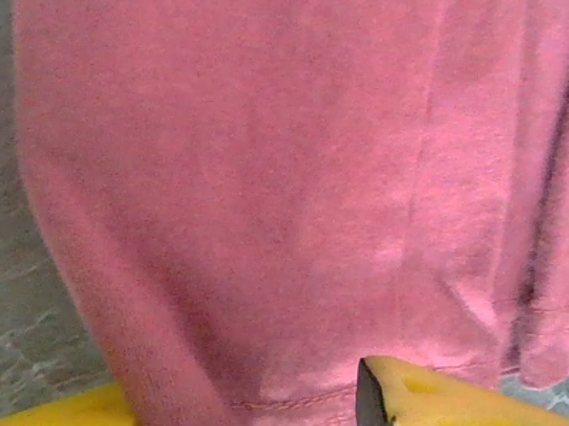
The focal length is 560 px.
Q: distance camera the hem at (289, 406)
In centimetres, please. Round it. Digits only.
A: 11
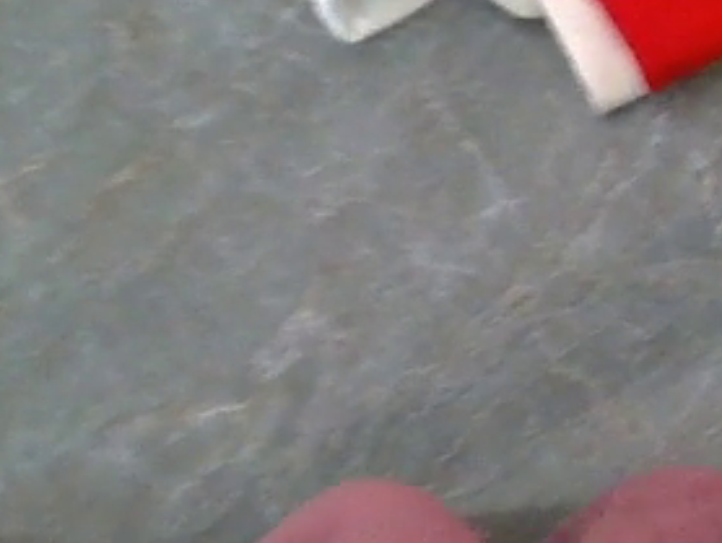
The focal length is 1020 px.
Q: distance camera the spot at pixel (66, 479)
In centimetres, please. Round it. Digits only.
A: 32
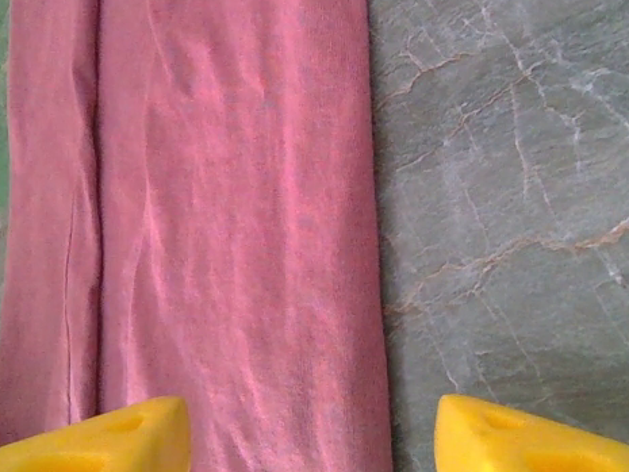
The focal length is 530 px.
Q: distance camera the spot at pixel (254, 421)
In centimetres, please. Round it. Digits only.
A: 16
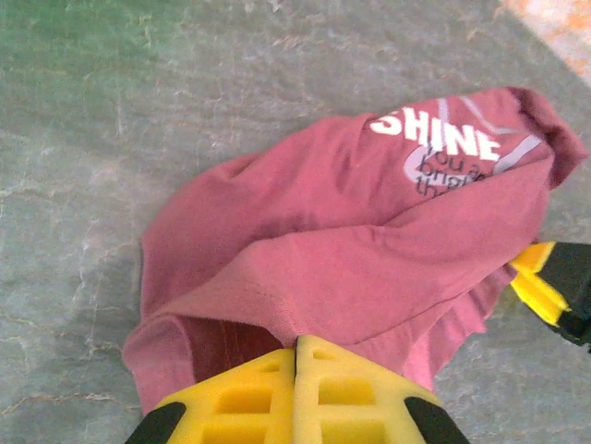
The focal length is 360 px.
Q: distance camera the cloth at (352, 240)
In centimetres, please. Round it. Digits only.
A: 27
